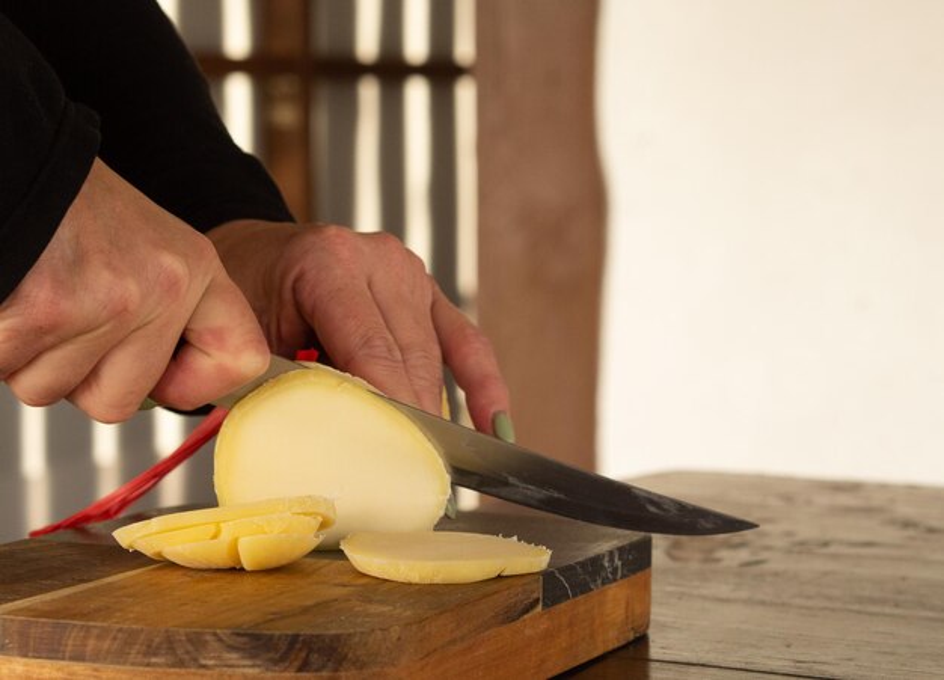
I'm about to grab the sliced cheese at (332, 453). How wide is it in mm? 82 mm.
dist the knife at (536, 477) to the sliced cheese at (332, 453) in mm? 86 mm.
